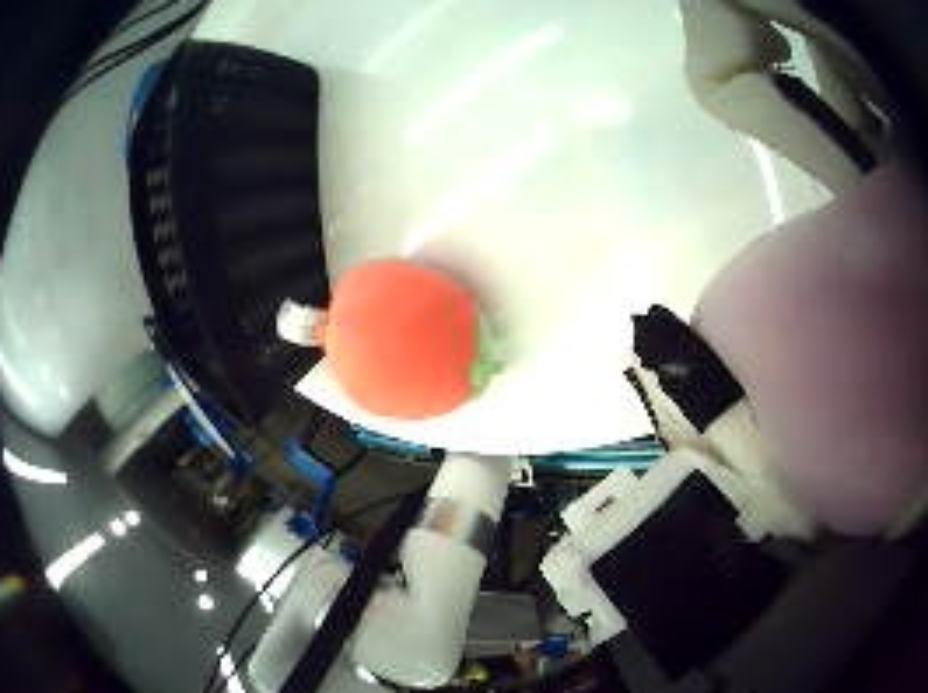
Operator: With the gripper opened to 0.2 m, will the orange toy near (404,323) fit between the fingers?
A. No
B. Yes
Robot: B
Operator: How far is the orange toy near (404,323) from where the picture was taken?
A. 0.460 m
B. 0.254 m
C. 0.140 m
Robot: C
